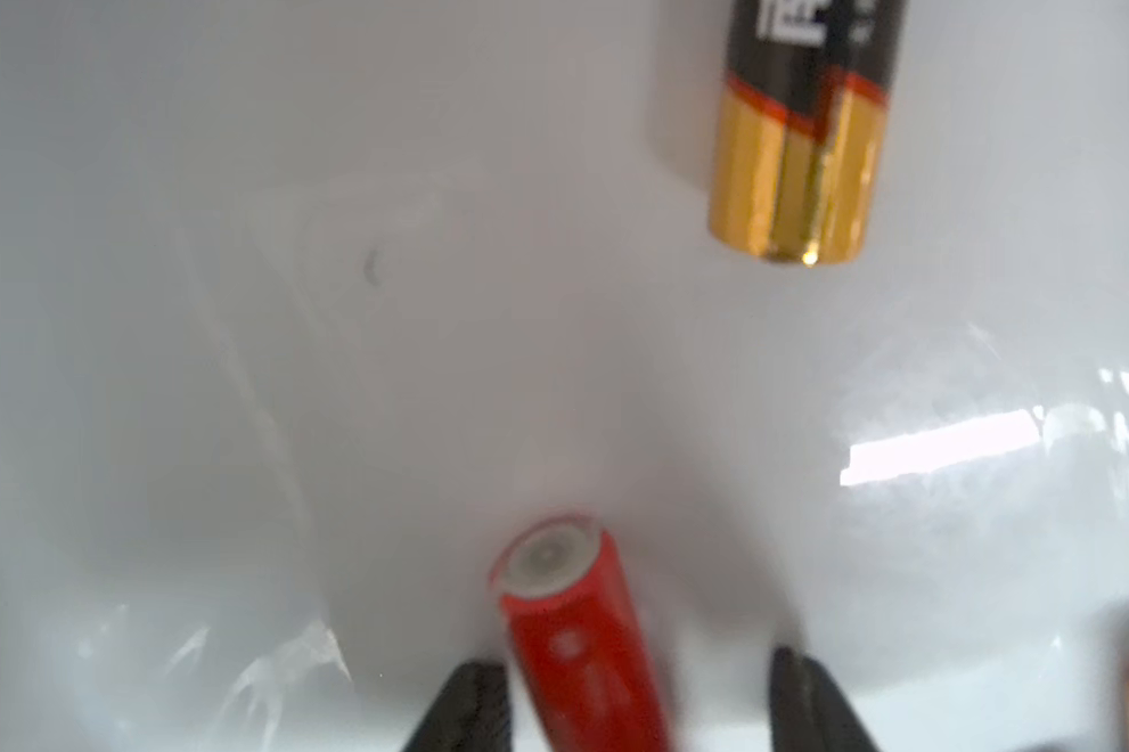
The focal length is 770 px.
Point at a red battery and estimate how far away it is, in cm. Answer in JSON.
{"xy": [555, 581], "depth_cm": 8.1}
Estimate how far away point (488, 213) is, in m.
0.075
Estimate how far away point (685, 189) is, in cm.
7.5
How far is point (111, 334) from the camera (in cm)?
7.7
